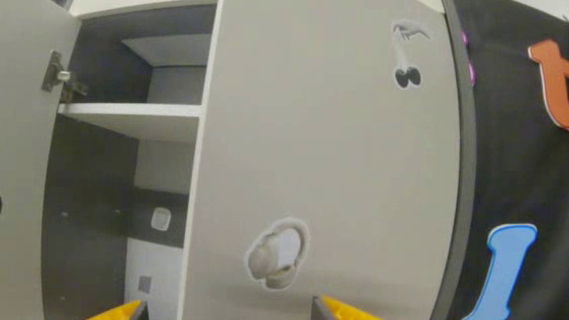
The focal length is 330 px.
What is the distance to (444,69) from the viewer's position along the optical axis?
0.973 feet

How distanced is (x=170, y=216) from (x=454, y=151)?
51.8 centimetres

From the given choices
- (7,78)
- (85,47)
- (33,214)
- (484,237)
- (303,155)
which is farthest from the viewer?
(484,237)

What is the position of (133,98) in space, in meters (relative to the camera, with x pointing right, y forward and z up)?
(-0.280, 0.555, 0.136)

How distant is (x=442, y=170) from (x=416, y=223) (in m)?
0.06

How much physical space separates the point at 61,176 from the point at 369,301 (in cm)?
42.7

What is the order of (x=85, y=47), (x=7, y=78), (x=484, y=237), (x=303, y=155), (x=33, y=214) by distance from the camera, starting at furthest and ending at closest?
(x=484, y=237) → (x=85, y=47) → (x=33, y=214) → (x=7, y=78) → (x=303, y=155)

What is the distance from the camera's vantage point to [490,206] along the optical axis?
0.60 meters

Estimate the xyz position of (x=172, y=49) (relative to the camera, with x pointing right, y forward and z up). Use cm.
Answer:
(-19.0, 51.7, 22.3)

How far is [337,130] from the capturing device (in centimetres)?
22.6

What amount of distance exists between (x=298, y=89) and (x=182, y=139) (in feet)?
1.33

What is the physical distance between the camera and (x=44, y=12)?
28.4 cm

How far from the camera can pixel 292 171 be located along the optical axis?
0.21m

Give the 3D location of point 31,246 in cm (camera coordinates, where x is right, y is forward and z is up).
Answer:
(-32.1, 31.1, -12.8)

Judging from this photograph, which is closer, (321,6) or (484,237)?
(321,6)

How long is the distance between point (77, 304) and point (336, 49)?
0.56 meters

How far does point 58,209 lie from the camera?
377 millimetres

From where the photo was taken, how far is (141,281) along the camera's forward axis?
591 mm

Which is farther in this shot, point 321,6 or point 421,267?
point 421,267

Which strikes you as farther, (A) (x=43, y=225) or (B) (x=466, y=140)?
(A) (x=43, y=225)

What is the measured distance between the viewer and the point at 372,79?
0.24 metres

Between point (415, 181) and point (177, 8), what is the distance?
34.9 cm

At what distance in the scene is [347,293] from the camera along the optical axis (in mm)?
231
